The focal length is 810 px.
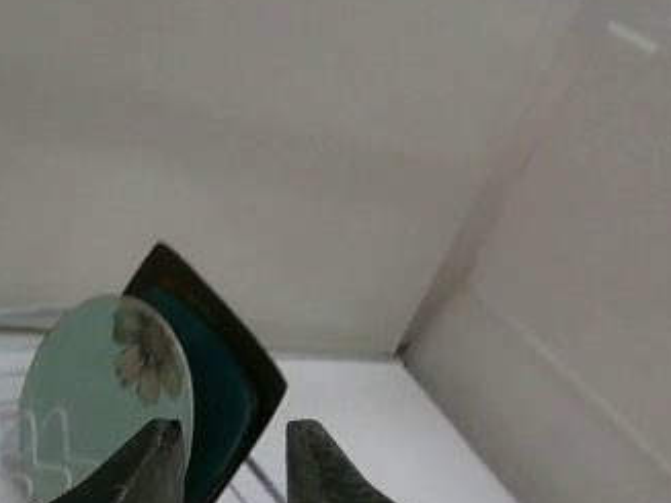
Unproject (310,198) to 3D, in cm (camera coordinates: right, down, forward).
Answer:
(-3.1, -6.0, 95.6)

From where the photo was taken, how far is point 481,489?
3.205ft

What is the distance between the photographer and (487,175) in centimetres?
109.7

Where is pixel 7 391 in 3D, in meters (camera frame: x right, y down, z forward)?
(-0.312, 0.131, 0.728)

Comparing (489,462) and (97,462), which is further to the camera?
(489,462)

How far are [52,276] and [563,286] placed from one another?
0.623 meters

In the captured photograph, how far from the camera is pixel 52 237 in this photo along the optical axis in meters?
0.802

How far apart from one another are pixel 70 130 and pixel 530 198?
24.09 inches

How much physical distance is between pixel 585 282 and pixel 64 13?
26.65 inches

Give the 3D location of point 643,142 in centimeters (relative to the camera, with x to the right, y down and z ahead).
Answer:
(35.3, -12.2, 98.0)

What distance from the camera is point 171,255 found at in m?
0.656

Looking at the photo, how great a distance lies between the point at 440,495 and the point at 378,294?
1.015 ft

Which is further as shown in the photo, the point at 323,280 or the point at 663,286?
the point at 323,280

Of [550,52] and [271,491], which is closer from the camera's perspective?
[271,491]

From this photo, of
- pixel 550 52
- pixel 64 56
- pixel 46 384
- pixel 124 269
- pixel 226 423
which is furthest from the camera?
pixel 550 52

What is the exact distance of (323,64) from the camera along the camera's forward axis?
855 millimetres

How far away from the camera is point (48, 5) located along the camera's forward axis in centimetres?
67.3

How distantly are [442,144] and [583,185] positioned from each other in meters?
0.183

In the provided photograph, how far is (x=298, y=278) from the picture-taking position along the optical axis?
102.6 centimetres

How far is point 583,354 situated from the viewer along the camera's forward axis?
1.011m

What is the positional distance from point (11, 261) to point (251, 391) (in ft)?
1.160

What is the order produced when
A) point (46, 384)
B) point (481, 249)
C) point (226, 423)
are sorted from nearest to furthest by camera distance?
point (226, 423) → point (46, 384) → point (481, 249)

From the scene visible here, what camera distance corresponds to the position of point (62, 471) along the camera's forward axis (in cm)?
61.8
